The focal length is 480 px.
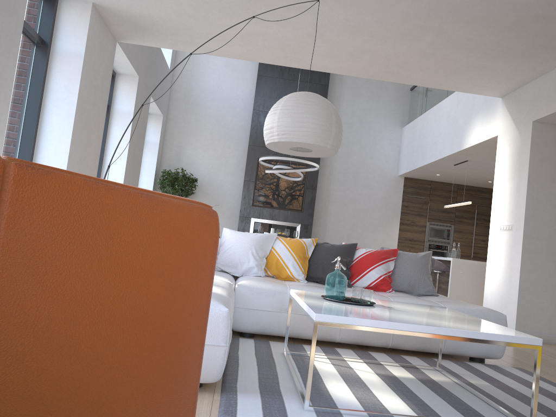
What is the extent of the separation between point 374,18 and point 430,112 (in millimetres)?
4634

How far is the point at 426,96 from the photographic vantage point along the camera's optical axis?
9475mm

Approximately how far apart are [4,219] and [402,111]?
1055 centimetres

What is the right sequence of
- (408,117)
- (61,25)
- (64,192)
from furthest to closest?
(408,117) → (61,25) → (64,192)

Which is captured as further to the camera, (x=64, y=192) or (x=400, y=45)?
(x=400, y=45)

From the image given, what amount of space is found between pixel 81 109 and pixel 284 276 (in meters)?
2.81

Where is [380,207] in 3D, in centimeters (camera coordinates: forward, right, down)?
(1027, 219, -3)

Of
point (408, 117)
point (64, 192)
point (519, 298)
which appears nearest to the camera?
point (64, 192)

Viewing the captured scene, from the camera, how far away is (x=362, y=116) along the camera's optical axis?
408 inches

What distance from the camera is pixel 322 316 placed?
86.5 inches

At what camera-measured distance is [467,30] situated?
4.65 metres

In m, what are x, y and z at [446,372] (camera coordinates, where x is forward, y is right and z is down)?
(3.20, 1.12, 1.09)

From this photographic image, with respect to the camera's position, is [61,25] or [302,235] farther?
[302,235]

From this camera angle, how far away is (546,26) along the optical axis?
439cm

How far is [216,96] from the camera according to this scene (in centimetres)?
1015

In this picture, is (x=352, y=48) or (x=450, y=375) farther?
(x=352, y=48)

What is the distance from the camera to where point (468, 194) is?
34.2 ft

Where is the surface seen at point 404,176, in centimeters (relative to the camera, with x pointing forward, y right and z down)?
(1025, 270, -69)

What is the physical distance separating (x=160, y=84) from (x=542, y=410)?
8086 mm

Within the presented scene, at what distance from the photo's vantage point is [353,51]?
17.9 ft

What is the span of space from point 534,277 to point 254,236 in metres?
3.32

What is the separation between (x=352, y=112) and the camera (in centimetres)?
1036

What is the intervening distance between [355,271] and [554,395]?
180 cm
